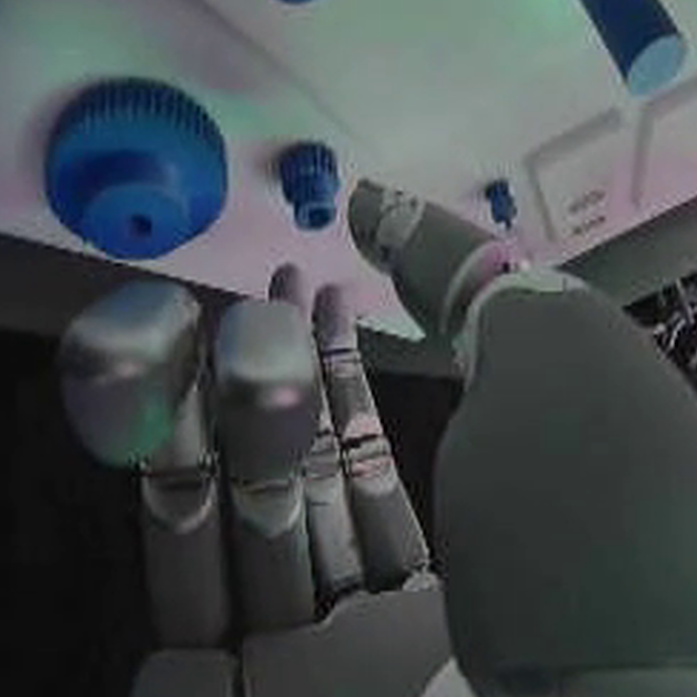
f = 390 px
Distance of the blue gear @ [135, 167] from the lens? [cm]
around 10.3 centimeters
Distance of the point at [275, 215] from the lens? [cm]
around 17.0 centimeters
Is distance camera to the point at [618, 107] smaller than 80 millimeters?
no
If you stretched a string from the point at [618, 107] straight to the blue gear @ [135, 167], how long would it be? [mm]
around 197 millimeters
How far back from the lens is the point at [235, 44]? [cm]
around 9.8 centimeters
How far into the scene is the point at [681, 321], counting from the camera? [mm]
around 1049 millimeters
